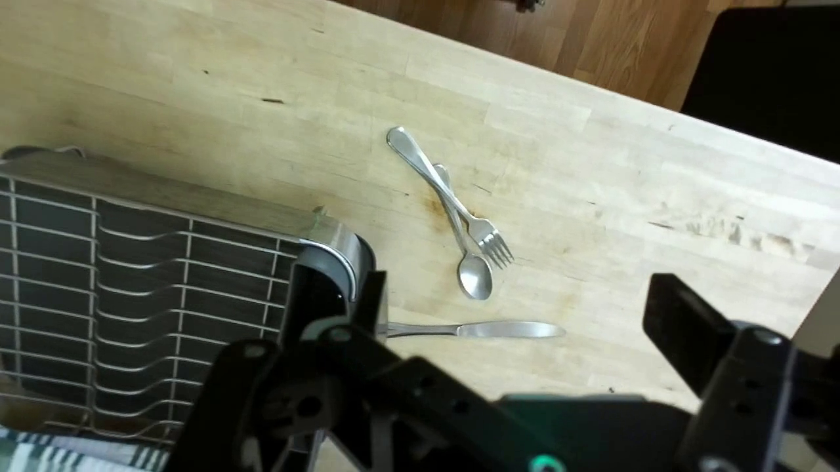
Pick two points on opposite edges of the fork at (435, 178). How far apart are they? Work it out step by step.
Physical size ≈ 20.0 cm
Edge pixels: (392, 128), (508, 263)
Size in the image = √((508 - 392)² + (263 - 128)²) = 178 px
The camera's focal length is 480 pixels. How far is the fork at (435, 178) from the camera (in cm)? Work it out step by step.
Depth = focal length · physical size / size in the image = 480 · 20.0 / 178 = 53.9 cm
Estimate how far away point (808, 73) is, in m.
0.998
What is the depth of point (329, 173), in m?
0.511
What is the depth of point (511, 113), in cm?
49.3
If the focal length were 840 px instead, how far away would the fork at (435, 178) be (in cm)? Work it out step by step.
Depth = focal length · physical size / size in the image = 840 · 20.0 / 178 = 94.4 cm
